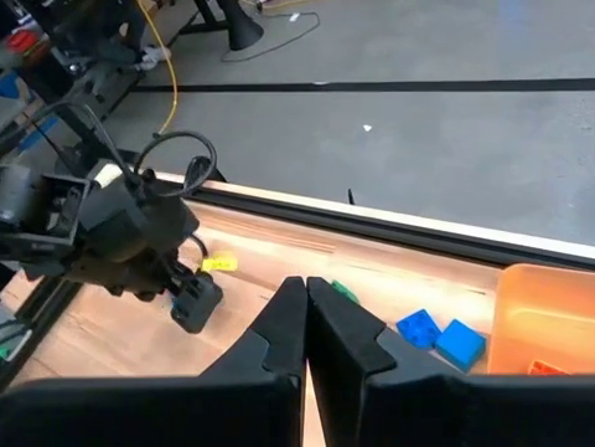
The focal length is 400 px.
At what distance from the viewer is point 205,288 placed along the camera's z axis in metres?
0.41

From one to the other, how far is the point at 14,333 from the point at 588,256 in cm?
72.5

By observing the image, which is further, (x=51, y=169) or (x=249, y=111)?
(x=51, y=169)

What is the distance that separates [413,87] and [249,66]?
119.7 cm

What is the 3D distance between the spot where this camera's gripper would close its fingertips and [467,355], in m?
0.29

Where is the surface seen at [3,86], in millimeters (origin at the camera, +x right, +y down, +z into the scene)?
(-2047, -954, 2652)

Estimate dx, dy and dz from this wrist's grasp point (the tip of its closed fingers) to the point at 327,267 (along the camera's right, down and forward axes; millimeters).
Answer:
(32, 33, 371)

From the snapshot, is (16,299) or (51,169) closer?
(16,299)

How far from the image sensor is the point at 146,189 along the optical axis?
331mm

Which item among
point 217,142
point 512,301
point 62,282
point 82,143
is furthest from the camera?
point 82,143

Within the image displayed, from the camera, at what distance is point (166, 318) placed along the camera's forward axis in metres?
0.52

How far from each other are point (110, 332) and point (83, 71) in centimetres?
327.1

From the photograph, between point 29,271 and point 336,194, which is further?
point 336,194

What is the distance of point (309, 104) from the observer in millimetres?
2209

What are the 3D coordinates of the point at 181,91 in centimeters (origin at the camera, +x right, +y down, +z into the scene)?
(-83.7, -95.1, 285.4)

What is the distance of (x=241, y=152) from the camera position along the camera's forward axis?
2.16m

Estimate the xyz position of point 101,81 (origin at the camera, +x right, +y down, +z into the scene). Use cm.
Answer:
(-160.1, -115.6, 317.1)

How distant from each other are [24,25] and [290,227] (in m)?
2.22

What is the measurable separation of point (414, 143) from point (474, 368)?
60.01 inches

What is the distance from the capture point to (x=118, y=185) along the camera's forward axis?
12.52 inches

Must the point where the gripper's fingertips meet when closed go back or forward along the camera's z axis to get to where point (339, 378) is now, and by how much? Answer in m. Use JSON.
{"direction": "back", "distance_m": 0.036}

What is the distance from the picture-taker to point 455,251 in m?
0.42

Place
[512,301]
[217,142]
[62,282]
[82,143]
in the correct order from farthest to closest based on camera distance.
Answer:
[82,143]
[217,142]
[62,282]
[512,301]

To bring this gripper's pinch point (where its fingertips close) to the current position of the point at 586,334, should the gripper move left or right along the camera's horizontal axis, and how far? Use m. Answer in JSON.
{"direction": "right", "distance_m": 0.238}

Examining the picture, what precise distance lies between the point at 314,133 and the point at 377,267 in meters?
1.66

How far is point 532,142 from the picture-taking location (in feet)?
5.16

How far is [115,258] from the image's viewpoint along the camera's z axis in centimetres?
34.2
